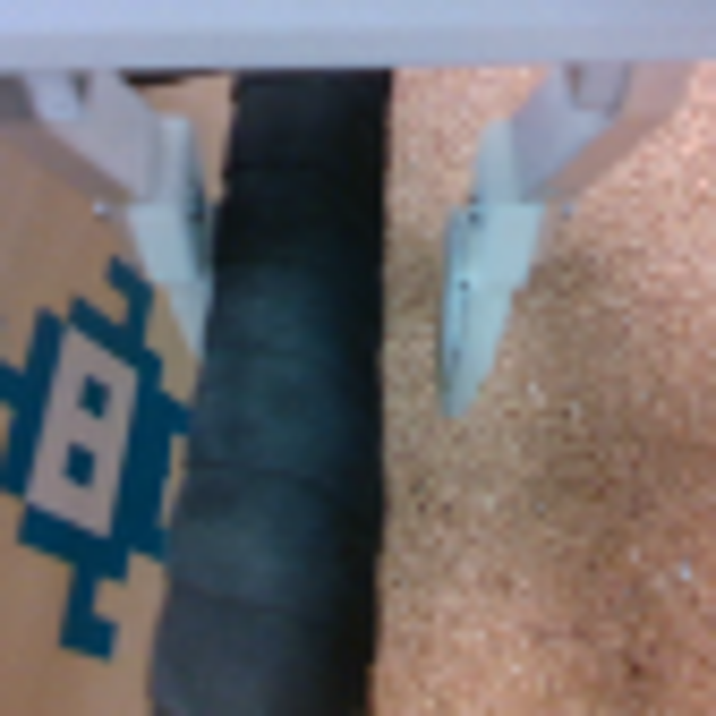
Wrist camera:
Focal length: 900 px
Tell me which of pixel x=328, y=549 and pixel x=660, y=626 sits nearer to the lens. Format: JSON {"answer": "pixel x=328, y=549"}
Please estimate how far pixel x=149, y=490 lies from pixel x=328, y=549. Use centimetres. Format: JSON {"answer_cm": 10.6}
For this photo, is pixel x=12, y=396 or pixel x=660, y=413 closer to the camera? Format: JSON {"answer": "pixel x=12, y=396"}
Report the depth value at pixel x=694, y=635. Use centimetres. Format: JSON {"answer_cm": 23.5}
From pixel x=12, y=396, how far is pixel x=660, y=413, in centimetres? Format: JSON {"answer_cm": 17.7}
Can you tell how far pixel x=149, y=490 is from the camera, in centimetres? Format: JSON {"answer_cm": 22.8}
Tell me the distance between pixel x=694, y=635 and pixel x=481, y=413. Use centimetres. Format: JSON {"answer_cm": 8.9}
